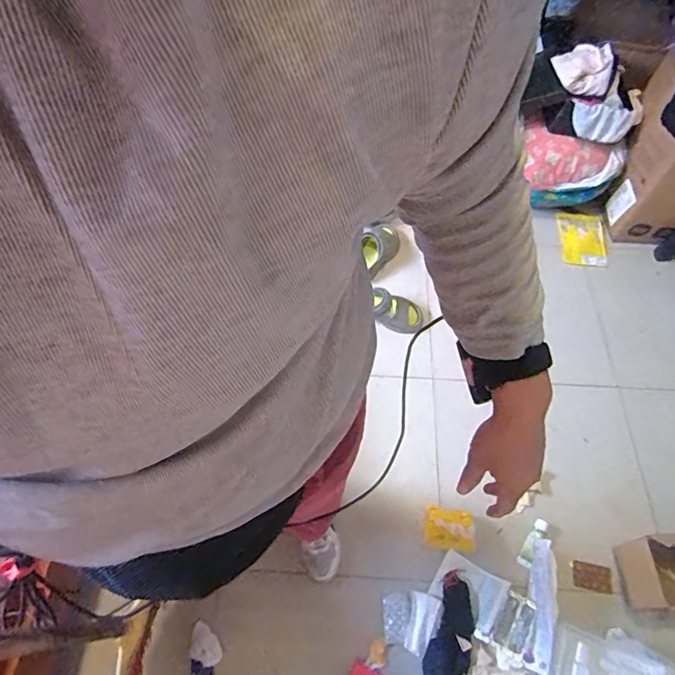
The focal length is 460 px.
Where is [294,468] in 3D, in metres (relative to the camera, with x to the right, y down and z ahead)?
(-0.031, 0.095, 0.337)

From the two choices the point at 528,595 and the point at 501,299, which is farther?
the point at 528,595

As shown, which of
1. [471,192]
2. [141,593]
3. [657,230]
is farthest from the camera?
[657,230]

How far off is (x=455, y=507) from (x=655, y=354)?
3.441 feet

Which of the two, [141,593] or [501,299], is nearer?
[501,299]

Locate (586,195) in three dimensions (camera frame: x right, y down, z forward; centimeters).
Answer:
(94.5, -54.0, 176.3)

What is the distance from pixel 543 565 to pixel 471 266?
1159 millimetres

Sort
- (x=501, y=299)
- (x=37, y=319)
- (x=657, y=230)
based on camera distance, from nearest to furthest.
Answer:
1. (x=37, y=319)
2. (x=501, y=299)
3. (x=657, y=230)

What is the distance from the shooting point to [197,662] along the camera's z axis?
3.805ft

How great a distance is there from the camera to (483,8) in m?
0.143

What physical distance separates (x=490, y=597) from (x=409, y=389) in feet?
2.029

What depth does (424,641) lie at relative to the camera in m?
1.172

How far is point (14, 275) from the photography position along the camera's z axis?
5.35 inches

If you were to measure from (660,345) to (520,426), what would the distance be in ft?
5.420

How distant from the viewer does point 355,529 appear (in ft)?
4.299

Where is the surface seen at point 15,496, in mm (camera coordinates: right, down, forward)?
(-163, 80, 235)

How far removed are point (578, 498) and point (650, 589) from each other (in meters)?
0.297

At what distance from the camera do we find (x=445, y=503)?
1296 mm

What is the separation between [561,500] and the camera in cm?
136.7

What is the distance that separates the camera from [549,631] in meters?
1.136

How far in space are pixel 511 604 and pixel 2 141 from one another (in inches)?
55.18

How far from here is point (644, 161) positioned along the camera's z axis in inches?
64.83

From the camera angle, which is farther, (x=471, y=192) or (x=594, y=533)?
(x=594, y=533)
